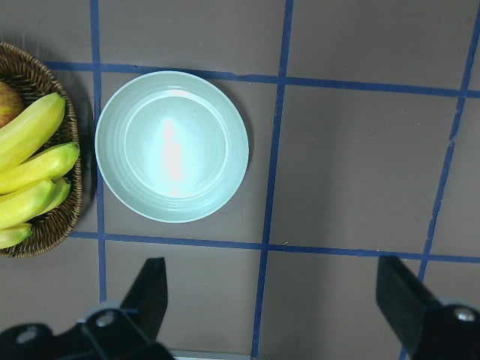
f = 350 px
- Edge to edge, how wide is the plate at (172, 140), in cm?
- 19.6 centimetres
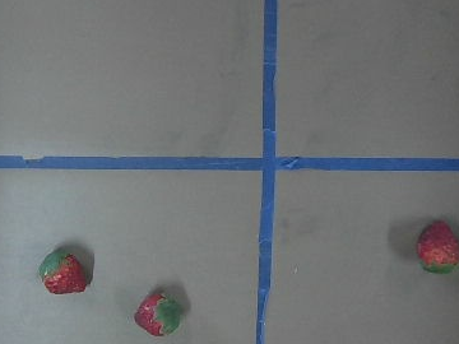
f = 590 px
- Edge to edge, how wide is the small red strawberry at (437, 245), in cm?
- 3.0 centimetres
